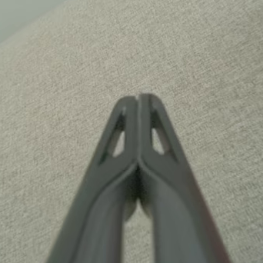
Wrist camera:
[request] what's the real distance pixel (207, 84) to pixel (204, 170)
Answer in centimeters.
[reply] 5.5 cm
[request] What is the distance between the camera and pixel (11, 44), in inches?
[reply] 16.4 in
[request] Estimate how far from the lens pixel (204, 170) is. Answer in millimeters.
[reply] 195 mm
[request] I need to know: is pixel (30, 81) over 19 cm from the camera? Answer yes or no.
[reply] Yes
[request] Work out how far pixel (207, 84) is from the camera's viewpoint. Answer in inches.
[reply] 8.8 in
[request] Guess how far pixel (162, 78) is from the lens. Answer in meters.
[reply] 0.243 m
